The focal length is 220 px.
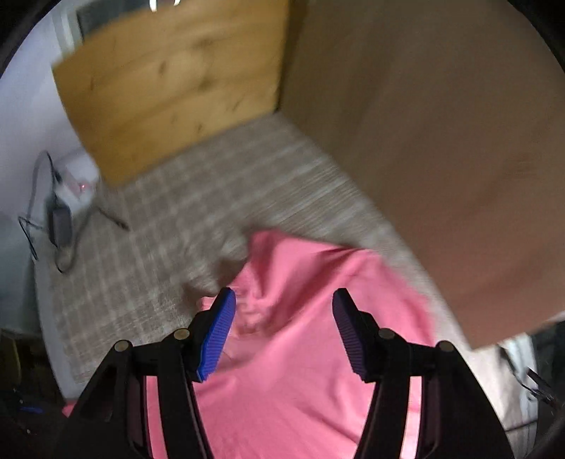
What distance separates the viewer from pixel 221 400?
0.674ft

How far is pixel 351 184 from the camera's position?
1.112ft

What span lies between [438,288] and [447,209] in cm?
12.2

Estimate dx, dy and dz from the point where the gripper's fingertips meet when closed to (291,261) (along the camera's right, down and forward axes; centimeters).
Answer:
(1.2, -0.1, 15.5)

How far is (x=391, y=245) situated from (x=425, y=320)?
127mm

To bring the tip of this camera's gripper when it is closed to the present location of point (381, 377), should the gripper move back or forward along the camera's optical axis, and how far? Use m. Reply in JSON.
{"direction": "back", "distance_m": 0.077}

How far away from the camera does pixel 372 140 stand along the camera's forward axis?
252 mm

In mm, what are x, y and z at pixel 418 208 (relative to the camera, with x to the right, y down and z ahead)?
(176, -33, 237)

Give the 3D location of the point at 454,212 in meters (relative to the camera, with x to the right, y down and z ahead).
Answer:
(0.202, -0.026, 0.193)

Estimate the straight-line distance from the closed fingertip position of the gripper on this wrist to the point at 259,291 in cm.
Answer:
14.6

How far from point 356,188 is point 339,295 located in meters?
0.268

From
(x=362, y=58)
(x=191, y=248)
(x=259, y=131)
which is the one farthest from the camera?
(x=259, y=131)

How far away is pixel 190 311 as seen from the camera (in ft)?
0.852

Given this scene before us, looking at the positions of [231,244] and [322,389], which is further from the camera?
[231,244]

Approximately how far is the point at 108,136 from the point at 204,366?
0.398 m

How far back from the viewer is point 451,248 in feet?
0.694

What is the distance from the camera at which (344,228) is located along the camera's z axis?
31.3 cm

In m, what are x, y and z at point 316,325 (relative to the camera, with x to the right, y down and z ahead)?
(0.044, 0.113, 0.252)

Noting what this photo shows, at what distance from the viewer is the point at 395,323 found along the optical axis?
0.244m

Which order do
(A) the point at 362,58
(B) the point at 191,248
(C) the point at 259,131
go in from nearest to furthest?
(A) the point at 362,58, (B) the point at 191,248, (C) the point at 259,131

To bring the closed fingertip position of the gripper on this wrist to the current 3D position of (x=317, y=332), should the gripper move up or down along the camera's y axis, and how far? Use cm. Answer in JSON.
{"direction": "down", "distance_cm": 8.5}

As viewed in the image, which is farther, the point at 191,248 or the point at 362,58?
the point at 191,248

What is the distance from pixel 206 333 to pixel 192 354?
0.038 ft

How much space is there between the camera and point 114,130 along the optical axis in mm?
258

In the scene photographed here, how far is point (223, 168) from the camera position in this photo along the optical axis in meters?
0.360

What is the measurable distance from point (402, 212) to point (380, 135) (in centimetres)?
10.7
